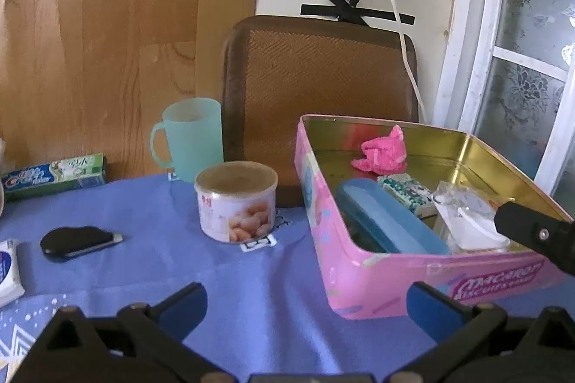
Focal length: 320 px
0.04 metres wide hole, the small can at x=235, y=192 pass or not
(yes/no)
No.
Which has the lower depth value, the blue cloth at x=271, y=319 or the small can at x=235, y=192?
The blue cloth.
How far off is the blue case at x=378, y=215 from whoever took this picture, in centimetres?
29.7 centimetres.
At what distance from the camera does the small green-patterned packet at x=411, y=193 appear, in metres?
0.369 metres.
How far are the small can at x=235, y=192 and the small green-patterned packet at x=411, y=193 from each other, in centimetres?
20.5 centimetres.
